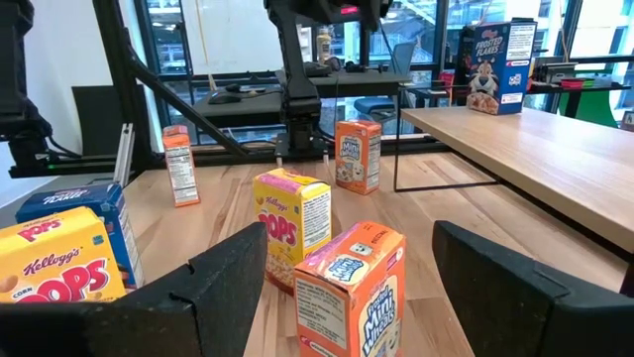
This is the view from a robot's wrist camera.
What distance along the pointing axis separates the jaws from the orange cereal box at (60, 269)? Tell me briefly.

Roughly 104 millimeters.

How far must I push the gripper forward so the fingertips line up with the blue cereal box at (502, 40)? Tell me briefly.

369 millimeters in the pointing direction.

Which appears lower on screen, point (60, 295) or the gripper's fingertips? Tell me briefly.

Point (60, 295) is lower in the picture.

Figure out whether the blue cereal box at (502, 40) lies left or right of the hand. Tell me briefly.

Right for the blue cereal box at (502, 40).

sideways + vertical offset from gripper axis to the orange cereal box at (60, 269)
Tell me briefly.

The gripper should go 209 millimeters left and 92 millimeters down.

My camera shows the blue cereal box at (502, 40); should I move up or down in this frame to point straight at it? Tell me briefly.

That's a move up.

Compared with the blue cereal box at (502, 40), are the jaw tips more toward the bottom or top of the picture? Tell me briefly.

The jaw tips are closer to the bottom edge than the blue cereal box at (502, 40).

